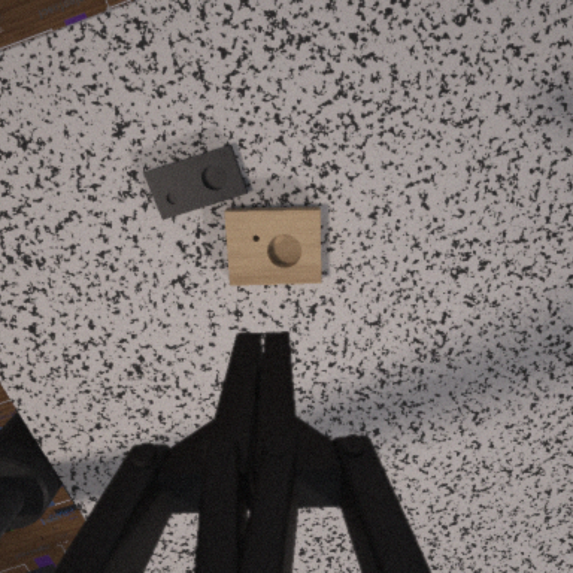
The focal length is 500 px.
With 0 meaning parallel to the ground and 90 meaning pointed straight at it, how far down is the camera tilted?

72°

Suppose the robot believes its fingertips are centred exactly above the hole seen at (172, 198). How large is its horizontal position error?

97 mm

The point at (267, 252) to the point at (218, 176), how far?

78 mm

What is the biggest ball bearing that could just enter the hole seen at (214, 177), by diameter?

21 mm

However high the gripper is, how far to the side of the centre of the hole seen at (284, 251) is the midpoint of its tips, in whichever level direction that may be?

50 mm

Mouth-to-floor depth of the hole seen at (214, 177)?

6 mm

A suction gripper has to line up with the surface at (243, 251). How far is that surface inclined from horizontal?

0°

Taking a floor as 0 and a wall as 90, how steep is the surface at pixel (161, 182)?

0°

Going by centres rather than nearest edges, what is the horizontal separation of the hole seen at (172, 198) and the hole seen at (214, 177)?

40 mm

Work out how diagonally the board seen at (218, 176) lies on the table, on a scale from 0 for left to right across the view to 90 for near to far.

18°

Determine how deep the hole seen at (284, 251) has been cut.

11 mm

